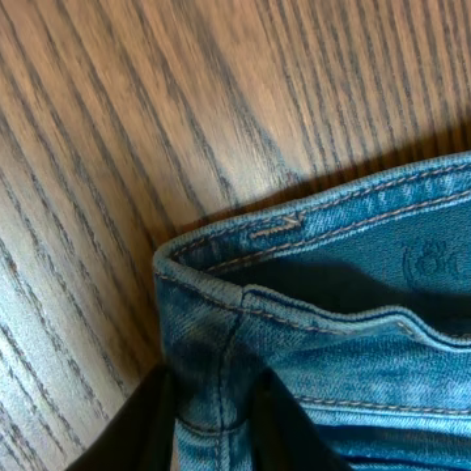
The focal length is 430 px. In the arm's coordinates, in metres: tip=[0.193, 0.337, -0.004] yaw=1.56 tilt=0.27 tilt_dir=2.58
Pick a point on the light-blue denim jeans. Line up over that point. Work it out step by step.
Light-blue denim jeans: pixel (421, 289)
Spot straight below the gripper: (211, 387)
Offset right in the picture ≈ 0.049 m
Offset up in the picture ≈ 0.022 m
Picture right, in the arm's axes = (cos(yaw), sin(yaw)) = (cos(1.56), sin(1.56)) = (0.011, 1.000)
Picture up, in the arm's axes = (-sin(yaw), cos(yaw)) = (-1.000, 0.011)
Move = offset right · picture right + offset up · picture up = 0.049 · (0.011, 1.000) + 0.022 · (-1.000, 0.011) = (-0.021, 0.049) m
Goal = tip + move = (0.193, 0.337) + (-0.021, 0.049) = (0.172, 0.386) m
Length of the move = √((-0.021)² + 0.049²) = 0.053 m
Already lined up (within 0.02 m)? 0.053 ≥ 0.02, so no
